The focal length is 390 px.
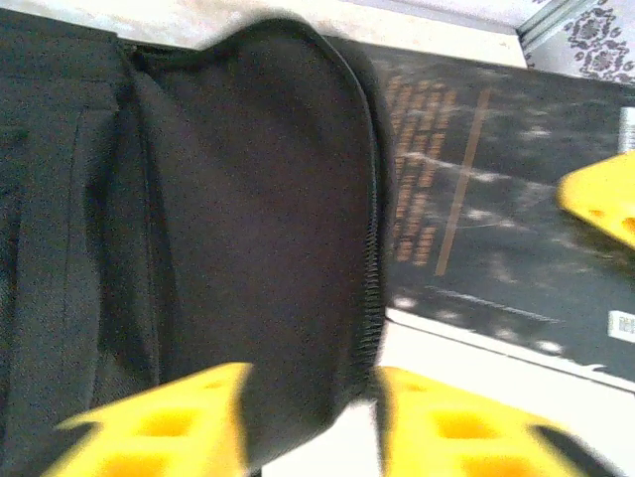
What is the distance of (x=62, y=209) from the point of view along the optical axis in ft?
0.73

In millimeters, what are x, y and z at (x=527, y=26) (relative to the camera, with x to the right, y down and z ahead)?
(394, -391, 702)

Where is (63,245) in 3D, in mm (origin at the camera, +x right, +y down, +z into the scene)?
(-138, 2, 216)

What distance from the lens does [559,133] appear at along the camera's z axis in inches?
7.00

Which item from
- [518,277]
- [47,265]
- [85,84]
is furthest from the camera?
[85,84]

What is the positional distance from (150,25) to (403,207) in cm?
36.8

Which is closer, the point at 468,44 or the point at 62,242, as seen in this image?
the point at 62,242

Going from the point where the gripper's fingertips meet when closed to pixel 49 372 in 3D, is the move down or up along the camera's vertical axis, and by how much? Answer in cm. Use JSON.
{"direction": "down", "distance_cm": 3.4}

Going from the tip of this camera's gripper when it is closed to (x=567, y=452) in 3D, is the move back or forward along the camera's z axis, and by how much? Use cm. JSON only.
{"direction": "back", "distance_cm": 3.7}

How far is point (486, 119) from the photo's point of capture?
184 mm

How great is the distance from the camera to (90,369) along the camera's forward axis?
0.21 metres

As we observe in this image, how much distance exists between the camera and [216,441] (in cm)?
6.6

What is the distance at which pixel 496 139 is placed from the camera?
0.18 meters

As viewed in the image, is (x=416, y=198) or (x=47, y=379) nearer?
(x=416, y=198)

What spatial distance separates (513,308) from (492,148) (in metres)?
0.07

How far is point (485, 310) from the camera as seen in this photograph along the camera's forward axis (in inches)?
6.10

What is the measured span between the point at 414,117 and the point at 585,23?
0.69 m

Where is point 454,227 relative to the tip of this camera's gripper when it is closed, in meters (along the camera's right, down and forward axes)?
(0.061, -0.041, 0.074)

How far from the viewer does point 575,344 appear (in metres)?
0.14

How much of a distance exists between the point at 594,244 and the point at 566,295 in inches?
1.04

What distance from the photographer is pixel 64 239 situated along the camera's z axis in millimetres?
217

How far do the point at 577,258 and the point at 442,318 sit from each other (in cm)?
6.1

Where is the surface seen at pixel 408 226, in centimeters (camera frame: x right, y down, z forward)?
(4.2, -0.7, 17.0)

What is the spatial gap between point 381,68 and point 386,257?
10.6cm

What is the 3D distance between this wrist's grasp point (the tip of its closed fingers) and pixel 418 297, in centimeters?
8.0

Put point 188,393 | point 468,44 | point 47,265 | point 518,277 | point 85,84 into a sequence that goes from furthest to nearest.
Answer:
point 468,44 > point 85,84 > point 47,265 > point 518,277 > point 188,393

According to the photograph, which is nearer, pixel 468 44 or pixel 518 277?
pixel 518 277
